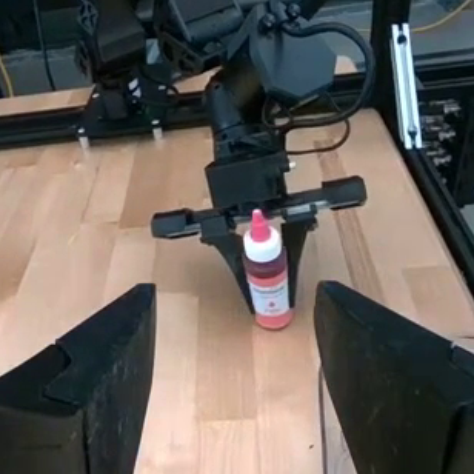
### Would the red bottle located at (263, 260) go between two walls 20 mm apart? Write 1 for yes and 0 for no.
0

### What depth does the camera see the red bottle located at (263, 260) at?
374 mm.

